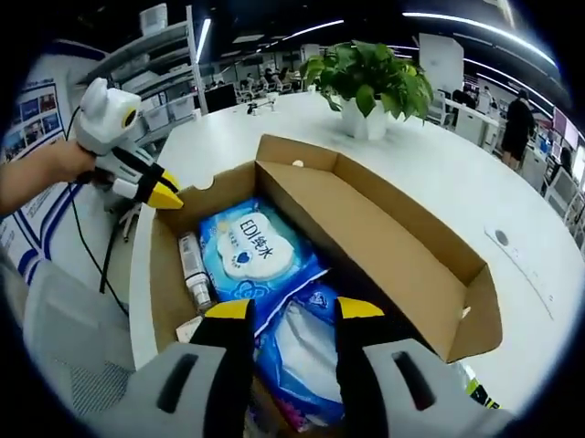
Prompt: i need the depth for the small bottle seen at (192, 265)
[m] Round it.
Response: 0.20 m

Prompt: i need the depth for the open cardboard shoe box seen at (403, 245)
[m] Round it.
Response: 0.18 m

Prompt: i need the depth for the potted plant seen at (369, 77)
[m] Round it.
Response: 0.34 m

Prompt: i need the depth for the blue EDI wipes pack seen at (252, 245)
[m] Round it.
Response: 0.20 m

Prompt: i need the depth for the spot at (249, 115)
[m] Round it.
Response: 0.90 m

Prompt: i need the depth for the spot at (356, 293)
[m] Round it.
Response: 0.13 m

